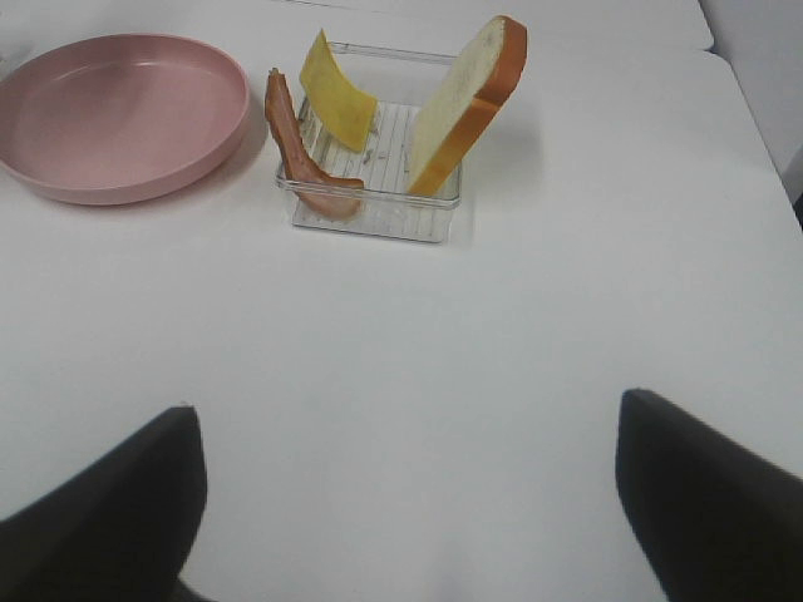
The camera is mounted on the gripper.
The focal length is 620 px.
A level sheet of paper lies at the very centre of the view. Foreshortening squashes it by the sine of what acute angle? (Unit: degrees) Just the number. 53
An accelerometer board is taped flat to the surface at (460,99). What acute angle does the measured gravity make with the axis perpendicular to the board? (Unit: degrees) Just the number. 64
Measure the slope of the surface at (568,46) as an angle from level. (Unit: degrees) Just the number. 0
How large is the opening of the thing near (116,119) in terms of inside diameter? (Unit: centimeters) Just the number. 20
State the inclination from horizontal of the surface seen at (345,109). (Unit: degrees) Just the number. 48
